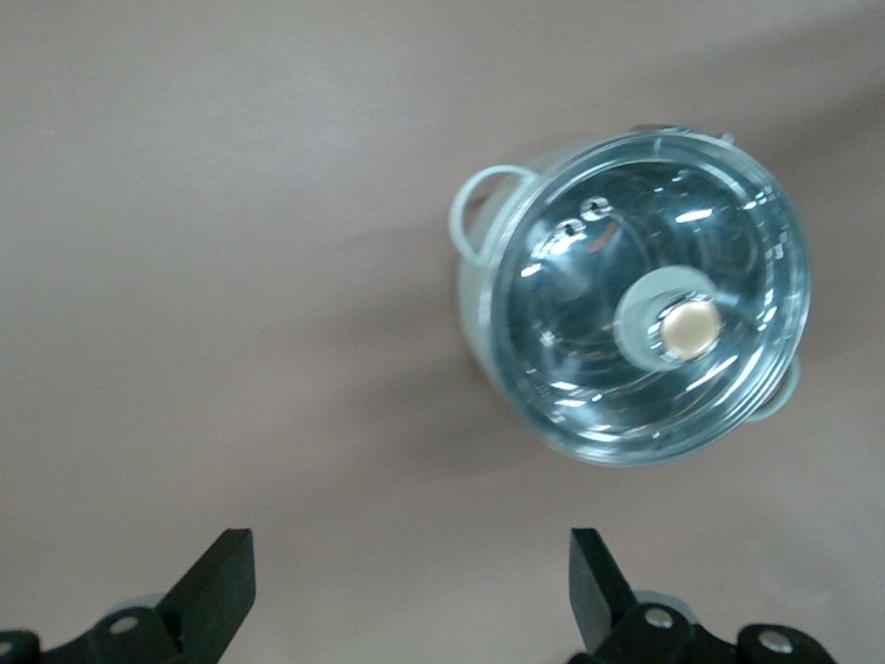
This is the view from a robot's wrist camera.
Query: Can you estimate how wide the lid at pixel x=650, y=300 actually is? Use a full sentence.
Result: The width of the lid at pixel x=650, y=300 is 9.4 inches.
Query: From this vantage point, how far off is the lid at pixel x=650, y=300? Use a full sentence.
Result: From where the picture was taken, the lid at pixel x=650, y=300 is about 13.2 inches away.
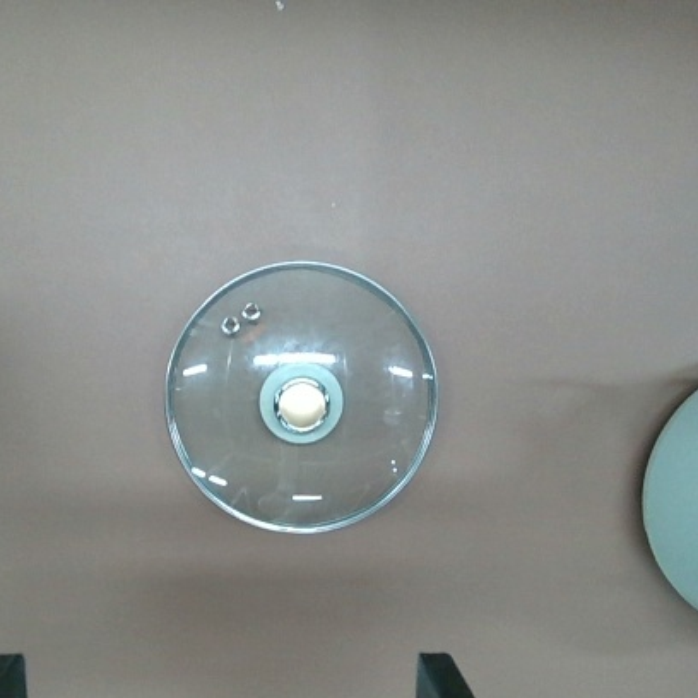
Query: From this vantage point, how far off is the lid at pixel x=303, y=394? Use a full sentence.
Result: From where the picture was taken, the lid at pixel x=303, y=394 is about 22.6 inches away.
